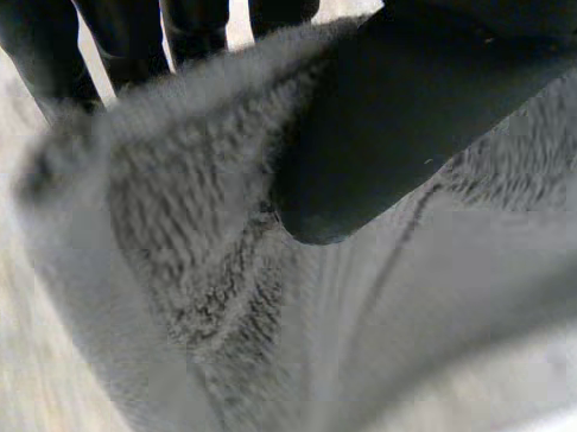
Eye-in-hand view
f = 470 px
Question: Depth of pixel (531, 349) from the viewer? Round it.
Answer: about 26 inches

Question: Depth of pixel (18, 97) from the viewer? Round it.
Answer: about 23 inches

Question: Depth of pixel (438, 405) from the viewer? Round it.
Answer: about 25 inches

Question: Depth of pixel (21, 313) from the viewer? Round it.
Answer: about 22 inches

